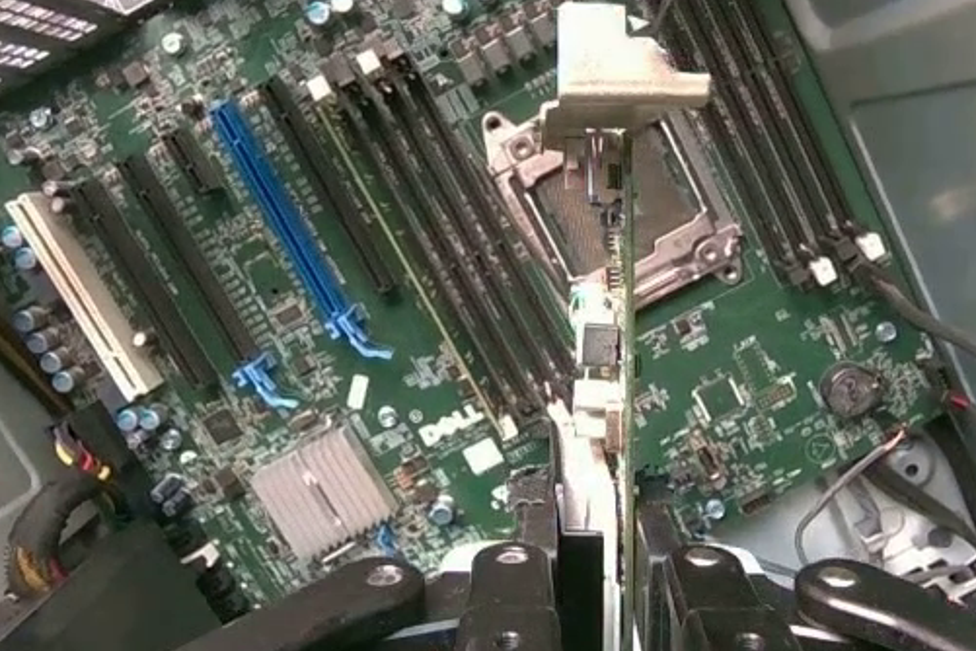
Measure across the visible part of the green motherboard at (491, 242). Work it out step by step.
Real size ≈ 30.7 cm
Edge pixels: (147, 462), (800, 47)
Apparent size = √((800 − 147)² + (462 − 47)²) = 774 px
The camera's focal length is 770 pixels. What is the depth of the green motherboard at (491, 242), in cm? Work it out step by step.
Depth = focal length × real size / apparent size = 770 × 30.7 / 774 = 30.5 cm
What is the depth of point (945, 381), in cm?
30.6
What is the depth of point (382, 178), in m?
0.29
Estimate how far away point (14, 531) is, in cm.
24.4
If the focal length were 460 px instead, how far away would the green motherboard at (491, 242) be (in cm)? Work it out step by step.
Depth = focal length × real size / apparent size = 460 × 30.7 / 774 = 18.2 cm
